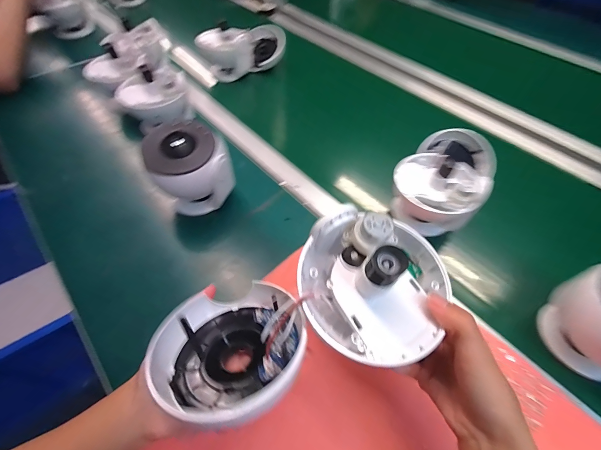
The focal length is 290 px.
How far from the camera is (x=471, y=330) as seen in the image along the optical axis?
199 mm

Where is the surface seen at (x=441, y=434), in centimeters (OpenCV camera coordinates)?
(13.3, 19.8, 27.2)

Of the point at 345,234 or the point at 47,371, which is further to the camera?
the point at 47,371

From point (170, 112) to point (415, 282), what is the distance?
0.531 meters

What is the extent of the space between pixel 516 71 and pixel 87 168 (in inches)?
62.15

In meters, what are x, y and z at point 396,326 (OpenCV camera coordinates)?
(0.071, 0.076, 0.216)

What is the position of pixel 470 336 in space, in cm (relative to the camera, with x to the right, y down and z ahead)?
(11.7, 7.7, 19.9)

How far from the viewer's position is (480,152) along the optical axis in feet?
1.616

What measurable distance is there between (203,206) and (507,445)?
17.19 inches

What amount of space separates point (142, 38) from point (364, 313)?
74.3cm

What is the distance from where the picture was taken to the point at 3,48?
2.055ft

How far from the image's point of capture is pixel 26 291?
0.853 m

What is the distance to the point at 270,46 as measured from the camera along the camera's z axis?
758mm

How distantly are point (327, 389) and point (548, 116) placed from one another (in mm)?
1475

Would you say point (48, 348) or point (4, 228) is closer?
point (48, 348)

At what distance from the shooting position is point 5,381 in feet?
1.658

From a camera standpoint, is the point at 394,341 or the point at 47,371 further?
the point at 47,371

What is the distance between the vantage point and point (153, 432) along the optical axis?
224 mm

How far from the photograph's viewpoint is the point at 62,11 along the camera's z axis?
76.8 cm

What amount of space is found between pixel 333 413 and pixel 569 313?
30.0cm

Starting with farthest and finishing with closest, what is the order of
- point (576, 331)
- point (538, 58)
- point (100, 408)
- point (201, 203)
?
point (538, 58)
point (201, 203)
point (576, 331)
point (100, 408)

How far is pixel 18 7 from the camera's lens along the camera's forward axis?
655 millimetres

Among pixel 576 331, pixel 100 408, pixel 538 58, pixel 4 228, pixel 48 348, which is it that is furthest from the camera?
pixel 538 58
